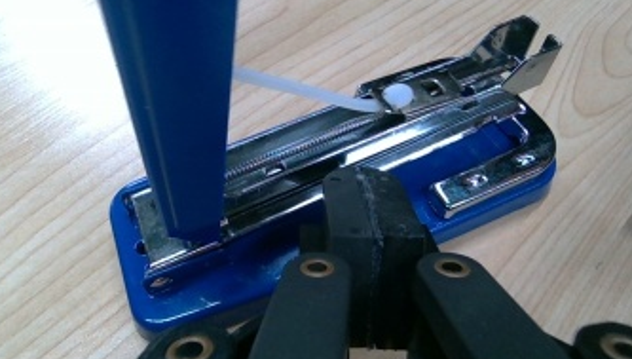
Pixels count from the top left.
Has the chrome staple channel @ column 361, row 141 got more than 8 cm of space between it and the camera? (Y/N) Y
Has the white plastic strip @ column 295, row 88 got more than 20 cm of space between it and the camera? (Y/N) N
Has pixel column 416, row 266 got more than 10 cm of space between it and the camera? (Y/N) N
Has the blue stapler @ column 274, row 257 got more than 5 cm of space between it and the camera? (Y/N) Y
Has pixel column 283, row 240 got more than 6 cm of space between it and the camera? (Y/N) Y
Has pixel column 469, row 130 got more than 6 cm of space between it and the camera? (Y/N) Y
